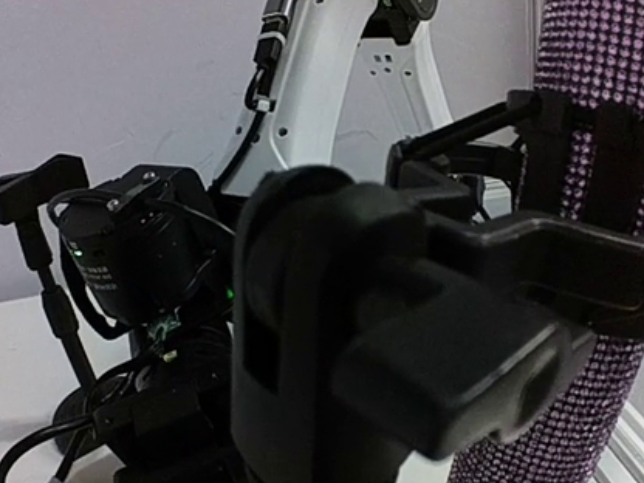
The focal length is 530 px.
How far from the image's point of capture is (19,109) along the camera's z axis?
2.096ft

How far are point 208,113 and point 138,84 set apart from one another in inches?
4.19

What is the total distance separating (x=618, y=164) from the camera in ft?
0.280

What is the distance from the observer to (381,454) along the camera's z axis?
0.063 m

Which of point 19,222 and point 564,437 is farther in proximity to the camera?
point 19,222

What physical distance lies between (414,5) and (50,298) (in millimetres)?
368

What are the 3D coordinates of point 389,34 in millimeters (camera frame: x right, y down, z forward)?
(55, -170, 409)

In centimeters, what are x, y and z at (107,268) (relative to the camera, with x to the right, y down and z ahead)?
(-9.2, 1.1, 21.5)

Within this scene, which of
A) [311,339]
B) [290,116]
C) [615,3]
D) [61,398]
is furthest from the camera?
[61,398]

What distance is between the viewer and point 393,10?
1.241ft

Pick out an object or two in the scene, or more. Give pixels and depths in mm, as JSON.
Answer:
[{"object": "microphone", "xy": [539, 471], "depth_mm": 106}]

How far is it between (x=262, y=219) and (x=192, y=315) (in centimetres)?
19.9

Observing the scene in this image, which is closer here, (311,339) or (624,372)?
(311,339)

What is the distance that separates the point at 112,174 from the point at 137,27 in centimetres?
21.0

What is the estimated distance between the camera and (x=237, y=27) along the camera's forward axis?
67.0 centimetres

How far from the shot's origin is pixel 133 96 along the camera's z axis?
0.675m

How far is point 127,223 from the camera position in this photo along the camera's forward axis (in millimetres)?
210

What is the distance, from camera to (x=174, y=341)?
237 mm
